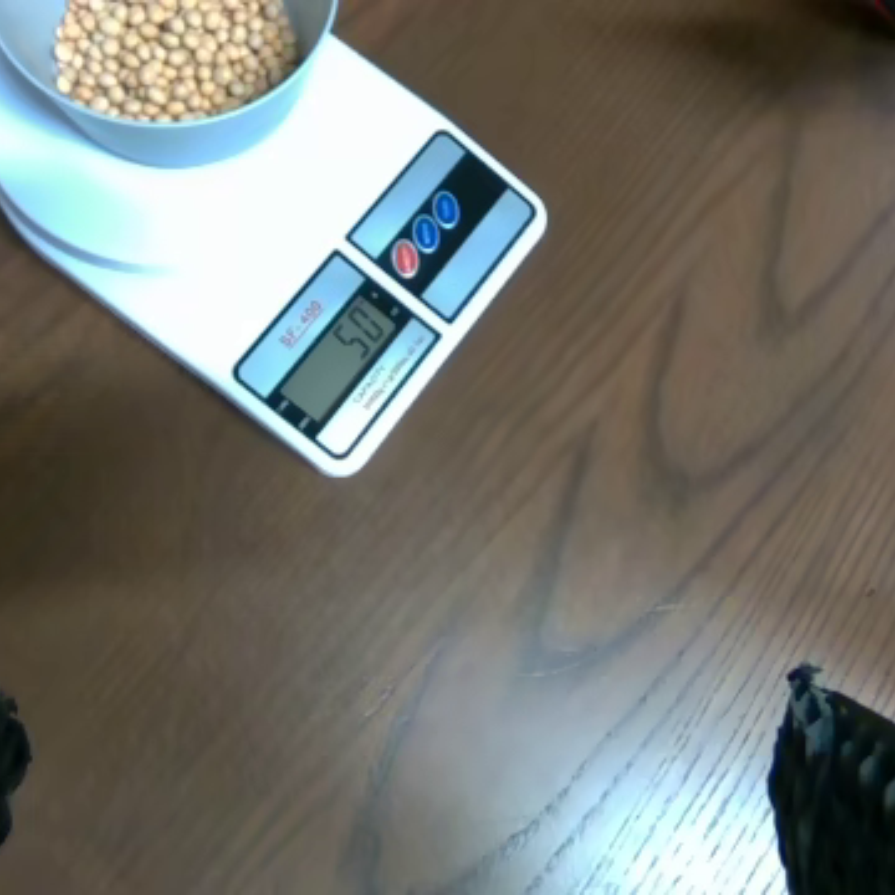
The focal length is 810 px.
In the pointing direction, the distance still to close between the jaws and the bowl seen at (185, 145) is 229 millimetres.
The gripper's remaining advance to be level with the scale seen at (307, 262) is 254 millimetres.
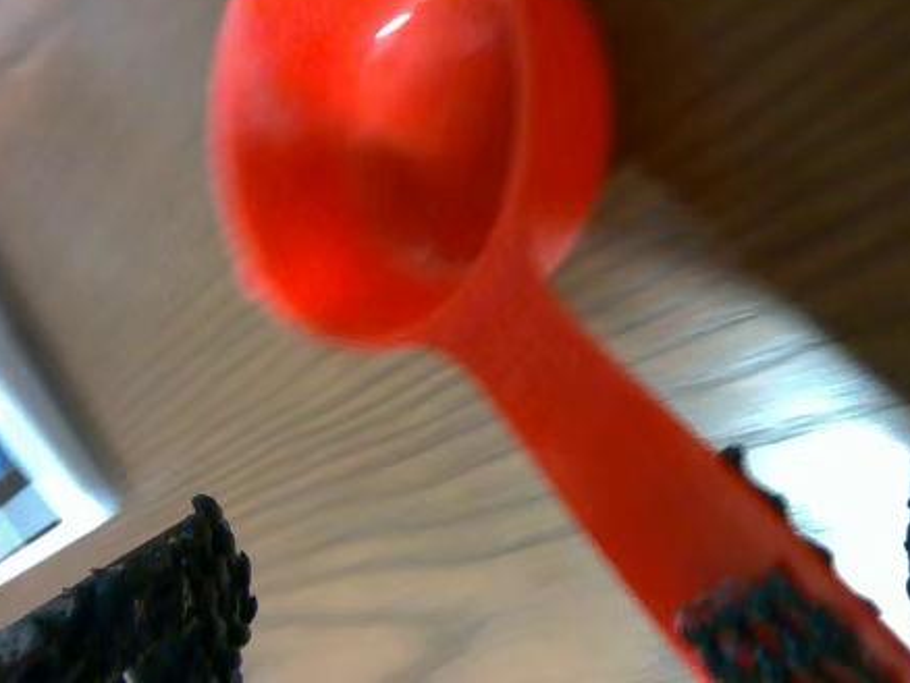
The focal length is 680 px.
In the pointing direction, the distance still to close between the jaws and the scale seen at (3, 486) is 118 millimetres.
The gripper's remaining advance to be level with the orange-red plastic scoop seen at (414, 84) is 51 millimetres.
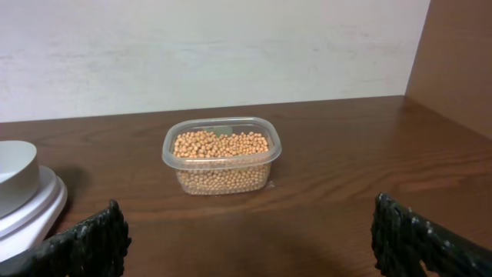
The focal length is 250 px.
In the pointing direction, the distance still to close between the jaws and the bowl seen at (19, 168) is 160 millimetres.
The gripper's remaining advance to be level with the white scale seen at (26, 224) is 139 millimetres.
